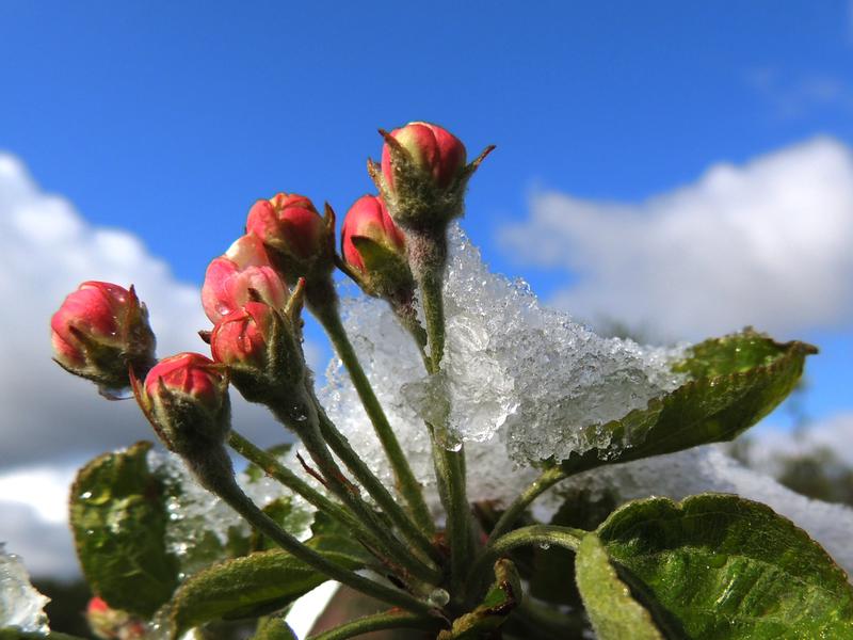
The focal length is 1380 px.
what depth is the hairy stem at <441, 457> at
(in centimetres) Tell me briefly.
It's about 15.0cm away.
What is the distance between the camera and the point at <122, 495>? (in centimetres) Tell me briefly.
Close to 18.9cm.
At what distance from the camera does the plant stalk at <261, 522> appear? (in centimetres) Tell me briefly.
Depth: 13.7cm.
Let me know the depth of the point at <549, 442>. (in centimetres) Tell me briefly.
The point at <549, 442> sits about 14.6cm away.
